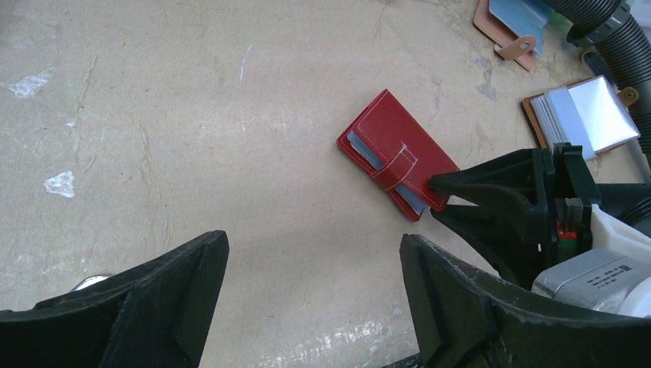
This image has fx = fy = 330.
Q: Tell me the distance from the viewpoint to the black ribbed hose at (x=614, y=31). I need it in mm.
A: 411 millimetres
Q: How far is the brown folder at (x=583, y=114) from where the picture was taken? I need it in mm.
A: 423 millimetres
Q: Compute the depth of the spot at pixel (x=15, y=274) in camera coordinates. I need it in mm.
A: 195 millimetres
